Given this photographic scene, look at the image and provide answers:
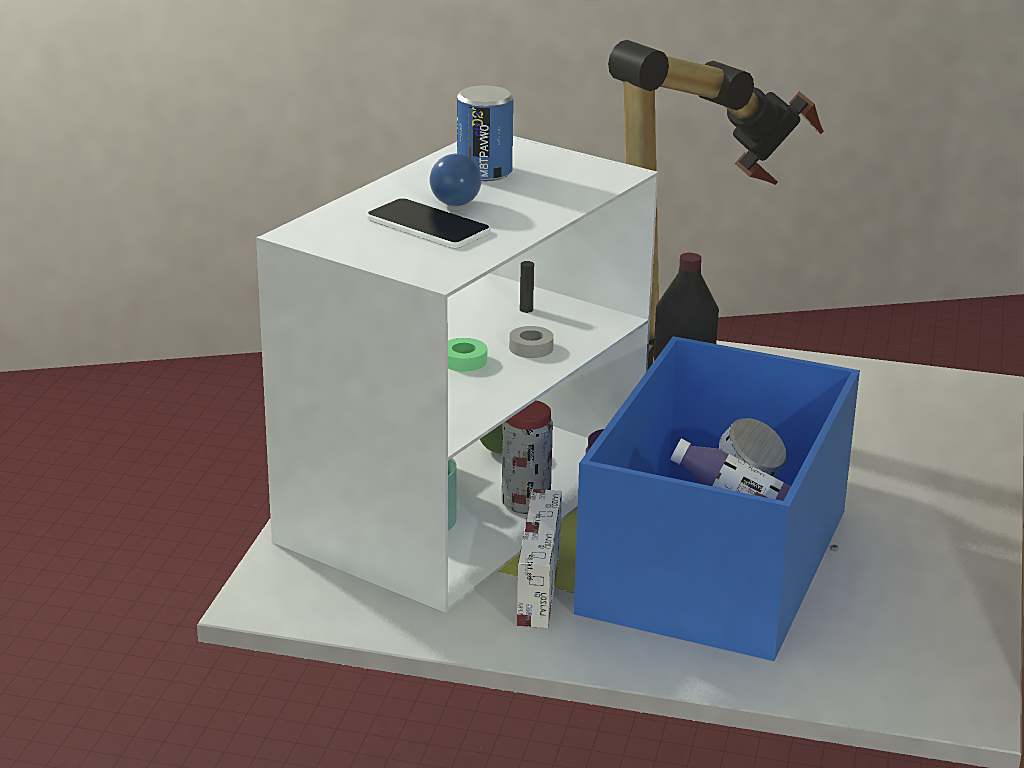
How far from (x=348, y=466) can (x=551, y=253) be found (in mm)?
497

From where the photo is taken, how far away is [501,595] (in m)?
2.440

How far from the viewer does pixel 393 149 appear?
471.6cm

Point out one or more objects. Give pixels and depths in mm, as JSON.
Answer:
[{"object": "ball", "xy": [455, 179], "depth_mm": 2397}, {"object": "can", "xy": [755, 445], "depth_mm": 2412}]

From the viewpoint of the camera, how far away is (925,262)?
16.973 feet

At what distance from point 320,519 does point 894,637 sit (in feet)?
2.443

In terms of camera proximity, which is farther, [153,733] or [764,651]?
[153,733]

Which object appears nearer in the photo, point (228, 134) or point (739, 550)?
point (739, 550)

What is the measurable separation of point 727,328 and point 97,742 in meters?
2.220

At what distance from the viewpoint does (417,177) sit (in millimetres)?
2527

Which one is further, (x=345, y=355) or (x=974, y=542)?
(x=974, y=542)

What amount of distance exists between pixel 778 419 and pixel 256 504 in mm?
1886

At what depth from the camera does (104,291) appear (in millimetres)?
4734

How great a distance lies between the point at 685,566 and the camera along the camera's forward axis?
7.572ft

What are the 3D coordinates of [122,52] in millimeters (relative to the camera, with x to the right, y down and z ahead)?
(-915, -778, 4470)

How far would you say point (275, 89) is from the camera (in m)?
4.586

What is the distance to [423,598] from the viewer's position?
2.414m

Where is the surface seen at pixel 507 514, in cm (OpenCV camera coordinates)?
(-0.6, 17.9, 260.5)
